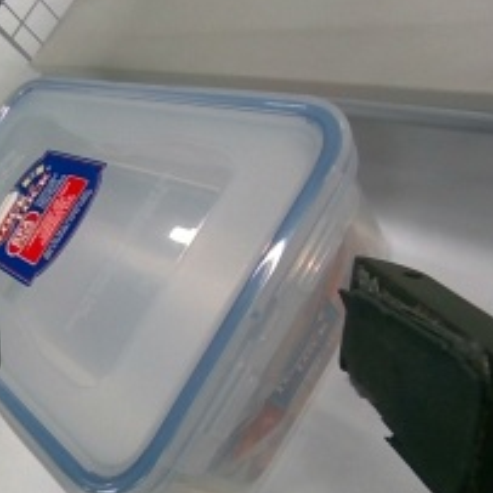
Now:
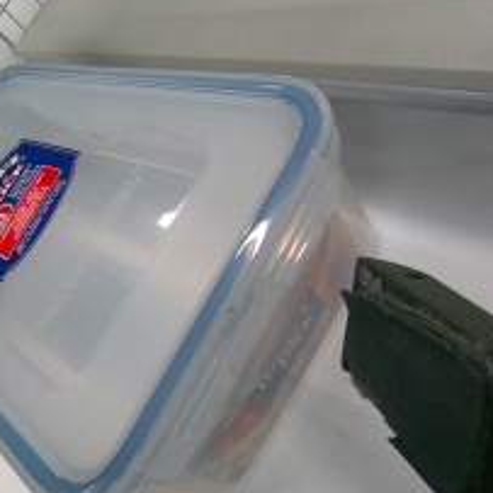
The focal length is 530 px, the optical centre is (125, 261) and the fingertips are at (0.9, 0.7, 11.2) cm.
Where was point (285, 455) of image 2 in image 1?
[298, 458]
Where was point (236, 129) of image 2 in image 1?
[259, 146]
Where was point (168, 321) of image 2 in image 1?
[193, 325]
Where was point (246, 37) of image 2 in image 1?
[263, 56]
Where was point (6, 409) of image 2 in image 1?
[34, 407]
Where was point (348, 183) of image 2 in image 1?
[364, 198]
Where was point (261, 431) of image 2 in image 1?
[277, 432]
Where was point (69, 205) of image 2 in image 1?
[95, 214]
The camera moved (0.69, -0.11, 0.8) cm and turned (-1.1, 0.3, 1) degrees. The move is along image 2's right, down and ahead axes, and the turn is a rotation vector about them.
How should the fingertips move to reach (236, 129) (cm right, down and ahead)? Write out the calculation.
In image 1: (259, 146)
Lens distortion: small
Corrected for the turn = (259, 146) rotated by (1.1, -0.3, -1) degrees = (255, 133)
Shift in x = 255 - 236 = 19 px
Pixels from centre = 255 - 125 = 130 px
Depth = (focal length * move right - pixels from centre * move ahead) / shift = (530 * 0.69 - 130 * 0.8) / 19 = (365.7 - 104) / 19 = 261.7 / 19 = 13.8 cm
Right of the camera = (x - centre x) * depth / focal length = (236 - 125) * 13.8 / 530 = 2.9 cm
Down from the camera = (y - centre y) * depth / focal length = (129 - 261) * 13.8 / 530 = -3.4 cm
Offset = (right, down, depth) - fingertips = (2.9, -3.4, 13.8) - (0.9, 0.7, 11.2) = (2.0, -4.1, 2.6) cm
Between the fingers? no
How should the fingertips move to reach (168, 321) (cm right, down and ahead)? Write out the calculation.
In image 1: (193, 325)
Lens distortion: small
Corrected for the turn = (193, 325) rotated by (1.1, -0.3, -1) degrees = (191, 313)
Shift in x = 191 - 168 = 23 px
Pixels from centre = 191 - 125 = 66 px
Depth = (focal length * move right - pixels from centre * move ahead) / shift = (530 * 0.69 - 66 * 0.8) / 23 = (365.7 - 52.8) / 23 = 312.9 / 23 = 13.6 cm
Right of the camera = (x - centre x) * depth / focal length = (168 - 125) * 13.6 / 530 = 1.1 cm
Down from the camera = (y - centre y) * depth / focal length = (321 - 261) * 13.6 / 530 = 1.5 cm
Offset = (right, down, depth) - fingertips = (1.1, 1.5, 13.6) - (0.9, 0.7, 11.2) = (0.2, 0.8, 2.4) cm
Between the fingers? no
